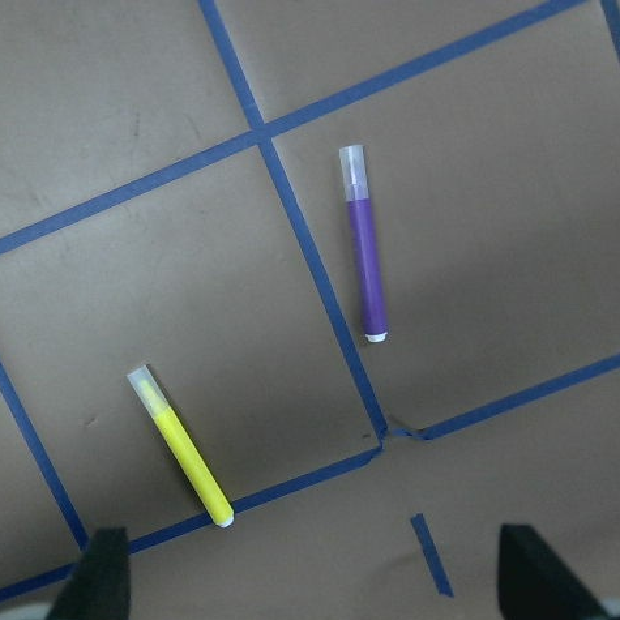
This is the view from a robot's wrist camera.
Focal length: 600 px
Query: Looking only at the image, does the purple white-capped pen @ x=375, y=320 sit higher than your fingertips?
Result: Yes.
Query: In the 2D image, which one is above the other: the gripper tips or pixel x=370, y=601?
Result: The gripper tips.
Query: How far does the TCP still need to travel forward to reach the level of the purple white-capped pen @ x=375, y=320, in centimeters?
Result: Approximately 26.1 centimeters.
